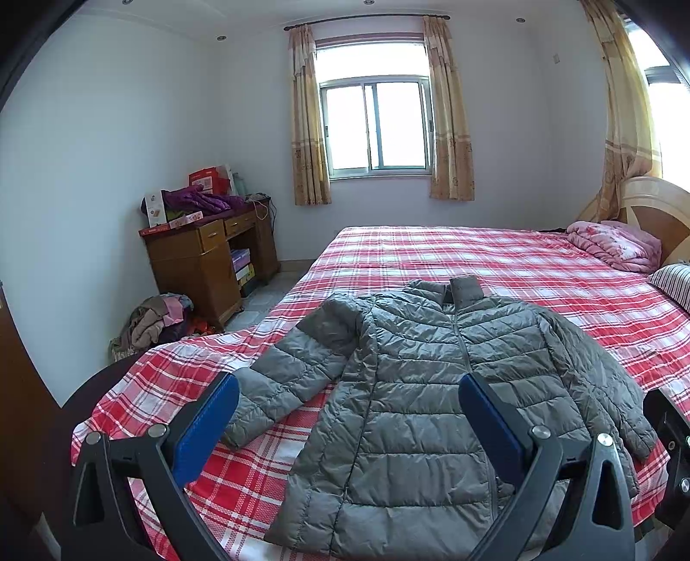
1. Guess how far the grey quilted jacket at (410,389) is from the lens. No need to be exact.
0.4 m
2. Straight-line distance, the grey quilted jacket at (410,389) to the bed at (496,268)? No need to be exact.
0.7 m
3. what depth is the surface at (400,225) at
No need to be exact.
2.4 m
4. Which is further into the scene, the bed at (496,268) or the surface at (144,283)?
the surface at (144,283)
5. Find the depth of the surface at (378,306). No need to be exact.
0.6 m
